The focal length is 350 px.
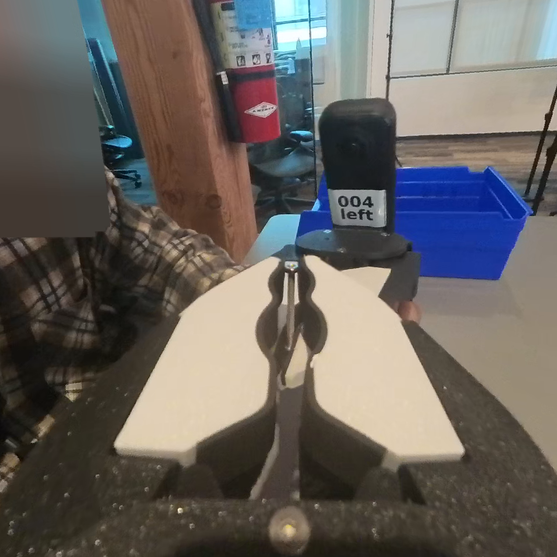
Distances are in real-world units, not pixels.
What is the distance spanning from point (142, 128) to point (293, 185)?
6.001 ft

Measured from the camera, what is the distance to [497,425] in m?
0.07

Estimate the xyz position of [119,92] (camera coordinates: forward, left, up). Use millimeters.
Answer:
(4139, 1794, 2104)

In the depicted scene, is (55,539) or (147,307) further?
(147,307)

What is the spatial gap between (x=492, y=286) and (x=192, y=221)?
62.8cm

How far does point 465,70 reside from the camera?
13.755 feet

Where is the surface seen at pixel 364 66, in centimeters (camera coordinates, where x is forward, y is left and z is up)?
(418.1, -102.4, 249.4)

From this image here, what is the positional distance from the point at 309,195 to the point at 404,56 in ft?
9.05

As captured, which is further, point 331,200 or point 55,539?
point 331,200

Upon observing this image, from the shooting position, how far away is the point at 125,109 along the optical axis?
4.13 meters

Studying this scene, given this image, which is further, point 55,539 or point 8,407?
point 8,407

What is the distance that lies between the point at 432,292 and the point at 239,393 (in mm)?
446

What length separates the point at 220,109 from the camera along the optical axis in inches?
29.11

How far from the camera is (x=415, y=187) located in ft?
2.03

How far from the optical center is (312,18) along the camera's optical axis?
13.184 ft

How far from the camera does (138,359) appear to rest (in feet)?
0.27

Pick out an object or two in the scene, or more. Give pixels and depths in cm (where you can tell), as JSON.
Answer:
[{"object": "screw", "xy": [289, 303]}, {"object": "red fire extinguisher", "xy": [248, 62], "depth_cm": 67.5}]

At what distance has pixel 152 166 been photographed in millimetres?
793
